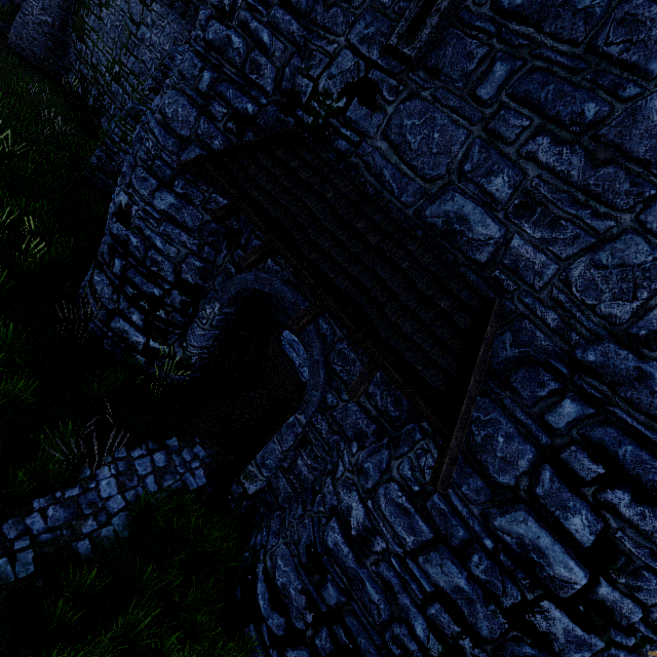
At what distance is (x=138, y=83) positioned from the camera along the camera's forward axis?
46.5 feet

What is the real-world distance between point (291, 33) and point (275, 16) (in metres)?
0.32

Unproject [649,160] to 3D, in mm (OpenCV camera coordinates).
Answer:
(3172, -1660, 3248)

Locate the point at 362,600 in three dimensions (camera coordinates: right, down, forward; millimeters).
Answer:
(471, 3720, 4500)

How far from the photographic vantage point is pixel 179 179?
21.1 ft

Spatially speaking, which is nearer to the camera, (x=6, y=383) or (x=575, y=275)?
(x=575, y=275)

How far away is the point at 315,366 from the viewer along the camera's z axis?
5.63 meters

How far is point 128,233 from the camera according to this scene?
691 cm

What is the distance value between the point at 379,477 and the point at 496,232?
3.56 meters

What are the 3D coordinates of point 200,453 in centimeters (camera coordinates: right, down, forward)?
(-282, 275, 724)

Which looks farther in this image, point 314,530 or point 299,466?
point 299,466

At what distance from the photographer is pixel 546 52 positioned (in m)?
3.66

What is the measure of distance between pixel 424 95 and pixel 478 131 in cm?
96

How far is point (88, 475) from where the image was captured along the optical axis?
5.87m

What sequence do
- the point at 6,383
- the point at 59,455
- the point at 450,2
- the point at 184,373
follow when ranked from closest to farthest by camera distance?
the point at 450,2
the point at 59,455
the point at 6,383
the point at 184,373

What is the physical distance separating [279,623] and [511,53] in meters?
8.61

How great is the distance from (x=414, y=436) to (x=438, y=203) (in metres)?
3.21

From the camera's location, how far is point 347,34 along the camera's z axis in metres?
5.02

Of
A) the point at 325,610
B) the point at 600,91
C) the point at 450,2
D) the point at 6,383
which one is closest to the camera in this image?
the point at 600,91

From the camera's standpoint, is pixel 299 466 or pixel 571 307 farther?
pixel 299 466

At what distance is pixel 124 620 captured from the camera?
470 cm

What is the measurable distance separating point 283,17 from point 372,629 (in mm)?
9264

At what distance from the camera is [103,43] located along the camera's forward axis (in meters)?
15.7
